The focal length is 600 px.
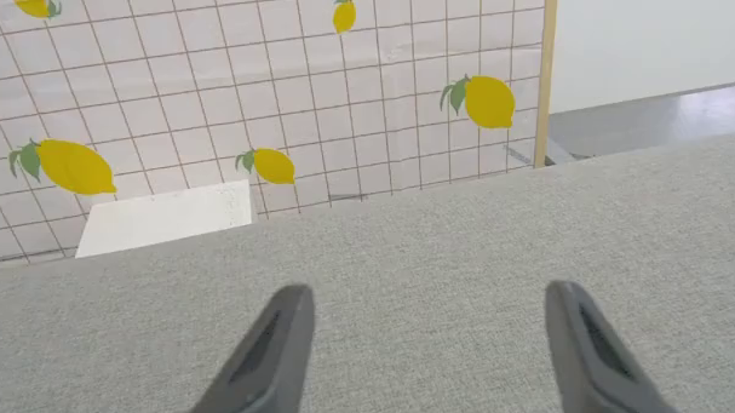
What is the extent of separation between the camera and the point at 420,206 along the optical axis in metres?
0.383

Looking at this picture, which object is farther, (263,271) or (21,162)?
(21,162)

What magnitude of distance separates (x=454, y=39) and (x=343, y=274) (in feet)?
2.006

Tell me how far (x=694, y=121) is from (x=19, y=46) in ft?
3.956

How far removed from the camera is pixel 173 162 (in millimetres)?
856

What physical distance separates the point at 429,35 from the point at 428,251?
0.575 meters

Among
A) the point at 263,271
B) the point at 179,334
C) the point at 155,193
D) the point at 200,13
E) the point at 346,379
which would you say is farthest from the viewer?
the point at 155,193

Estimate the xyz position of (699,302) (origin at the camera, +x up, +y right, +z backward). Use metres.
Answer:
(-0.044, 0.155, -0.262)

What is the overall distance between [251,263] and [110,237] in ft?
1.733

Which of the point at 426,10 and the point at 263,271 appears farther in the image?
the point at 426,10

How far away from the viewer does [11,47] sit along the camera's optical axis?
74.1 centimetres

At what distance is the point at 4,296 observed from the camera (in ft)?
1.137

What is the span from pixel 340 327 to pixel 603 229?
0.160m

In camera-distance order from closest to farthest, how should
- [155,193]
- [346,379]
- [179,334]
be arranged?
[346,379] < [179,334] < [155,193]

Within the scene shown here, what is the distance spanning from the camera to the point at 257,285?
1.034 feet

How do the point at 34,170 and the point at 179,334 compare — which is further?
the point at 34,170

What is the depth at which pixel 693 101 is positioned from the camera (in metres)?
1.225

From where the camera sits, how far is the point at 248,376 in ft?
0.271

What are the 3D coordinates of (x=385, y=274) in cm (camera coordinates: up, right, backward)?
(-3.6, 1.0, -31.0)

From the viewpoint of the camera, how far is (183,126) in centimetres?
83.1

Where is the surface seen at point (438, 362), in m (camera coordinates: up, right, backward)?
(-0.067, 0.031, -0.248)

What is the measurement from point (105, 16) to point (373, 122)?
1.198 ft

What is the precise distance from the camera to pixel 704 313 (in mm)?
255
